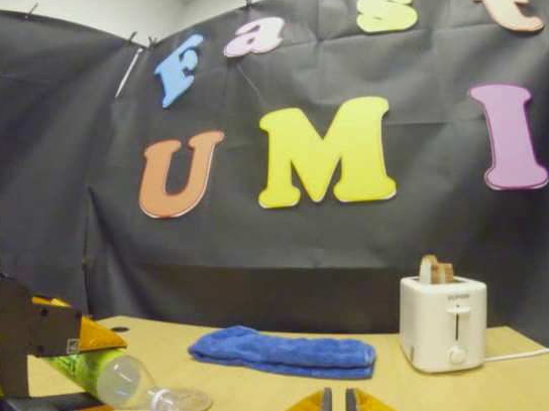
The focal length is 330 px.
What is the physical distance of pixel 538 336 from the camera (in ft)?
1.56

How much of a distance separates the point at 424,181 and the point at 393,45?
1.650ft

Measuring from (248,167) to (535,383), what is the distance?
851 mm

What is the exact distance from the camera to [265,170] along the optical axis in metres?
0.86

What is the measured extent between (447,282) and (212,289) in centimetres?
59.6

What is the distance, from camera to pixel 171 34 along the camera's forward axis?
136.4 cm

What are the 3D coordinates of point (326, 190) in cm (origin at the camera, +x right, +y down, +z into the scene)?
(12.5, -4.1, 77.6)

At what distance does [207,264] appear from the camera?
858 mm

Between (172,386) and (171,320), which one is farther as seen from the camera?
(171,320)

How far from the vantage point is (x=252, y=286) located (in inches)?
31.11

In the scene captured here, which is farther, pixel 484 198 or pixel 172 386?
pixel 484 198

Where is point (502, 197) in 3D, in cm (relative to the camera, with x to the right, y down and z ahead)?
(48.1, -3.5, 56.8)

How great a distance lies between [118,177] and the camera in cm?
111.6

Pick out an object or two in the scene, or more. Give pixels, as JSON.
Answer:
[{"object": "bottle", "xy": [113, 379]}]

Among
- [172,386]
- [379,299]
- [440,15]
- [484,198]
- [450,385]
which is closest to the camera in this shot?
[450,385]

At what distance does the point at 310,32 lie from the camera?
95.8 cm

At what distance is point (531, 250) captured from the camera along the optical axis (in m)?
0.53

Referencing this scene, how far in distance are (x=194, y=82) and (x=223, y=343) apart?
3.332 ft
